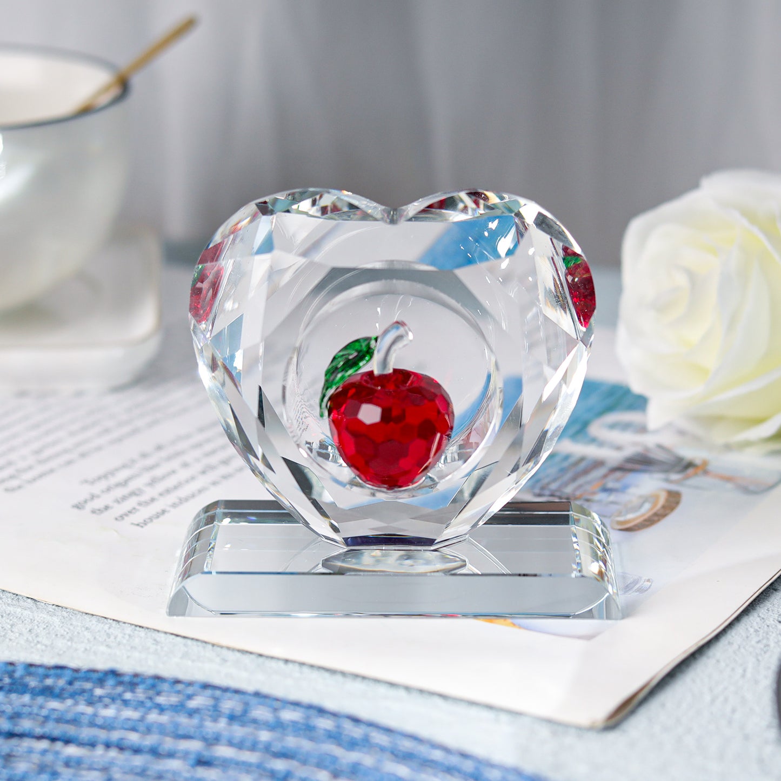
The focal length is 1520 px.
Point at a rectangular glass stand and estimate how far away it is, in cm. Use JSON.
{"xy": [336, 579], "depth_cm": 30.5}
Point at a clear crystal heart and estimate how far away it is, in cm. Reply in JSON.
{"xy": [371, 284], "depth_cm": 29.5}
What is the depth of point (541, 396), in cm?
30.0
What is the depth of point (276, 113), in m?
0.600
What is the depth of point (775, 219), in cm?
37.2
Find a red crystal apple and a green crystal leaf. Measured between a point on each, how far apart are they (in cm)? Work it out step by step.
Red crystal apple: pixel (389, 417), depth ≈ 29.0 cm
Green crystal leaf: pixel (346, 366), depth ≈ 30.0 cm
Difference in the image plane ≈ 1.3 cm
Depth difference = 30.0 − 29.0 = 1.0 cm
Total distance = √(difference in the image plane² + depth difference²) = √(1.3² + 1.0²) = 1.6 cm
